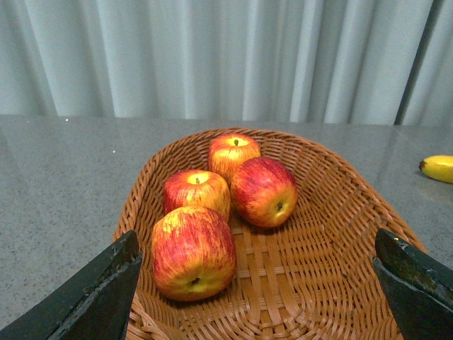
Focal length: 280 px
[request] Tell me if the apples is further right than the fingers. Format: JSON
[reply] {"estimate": false}
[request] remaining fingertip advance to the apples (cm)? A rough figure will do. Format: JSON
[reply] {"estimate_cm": 7}
